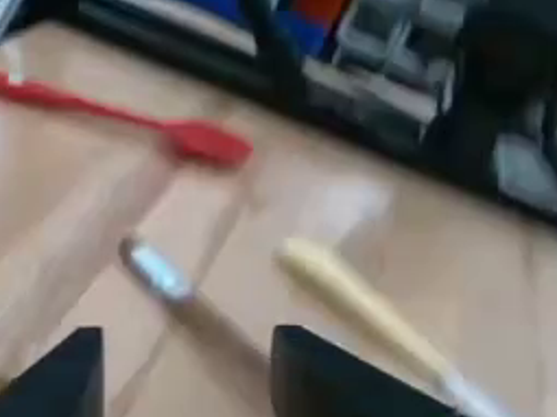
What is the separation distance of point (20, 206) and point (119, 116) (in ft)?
0.43

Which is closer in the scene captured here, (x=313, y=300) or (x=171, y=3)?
(x=313, y=300)

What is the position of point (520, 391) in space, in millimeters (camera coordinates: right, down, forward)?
(125, 98, 409)

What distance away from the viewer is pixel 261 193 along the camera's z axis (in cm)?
48.2

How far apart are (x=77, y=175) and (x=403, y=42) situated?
2000mm

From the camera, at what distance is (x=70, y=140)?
17.54 inches

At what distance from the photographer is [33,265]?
0.33 m

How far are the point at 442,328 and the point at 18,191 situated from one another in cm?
25.3

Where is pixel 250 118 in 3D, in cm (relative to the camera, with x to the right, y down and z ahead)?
(-2.5, -7.1, 57.4)

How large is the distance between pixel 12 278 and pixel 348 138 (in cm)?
34.1

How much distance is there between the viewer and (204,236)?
414 mm

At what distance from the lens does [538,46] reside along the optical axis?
0.54 meters

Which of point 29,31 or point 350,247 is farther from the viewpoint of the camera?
point 29,31

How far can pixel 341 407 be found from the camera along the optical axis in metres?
0.08

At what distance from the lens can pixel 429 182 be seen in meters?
0.60

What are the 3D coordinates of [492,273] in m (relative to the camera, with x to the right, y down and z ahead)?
(0.137, 0.044, 0.509)

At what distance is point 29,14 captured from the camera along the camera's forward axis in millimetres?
588

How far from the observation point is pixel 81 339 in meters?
0.10

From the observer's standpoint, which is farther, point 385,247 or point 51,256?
point 385,247

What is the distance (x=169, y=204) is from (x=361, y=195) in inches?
6.37

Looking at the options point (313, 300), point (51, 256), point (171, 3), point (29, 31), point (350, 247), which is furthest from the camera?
point (171, 3)

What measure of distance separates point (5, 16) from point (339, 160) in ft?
0.94

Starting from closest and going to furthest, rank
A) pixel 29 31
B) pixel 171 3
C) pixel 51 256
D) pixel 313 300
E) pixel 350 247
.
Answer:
pixel 51 256 < pixel 313 300 < pixel 350 247 < pixel 29 31 < pixel 171 3
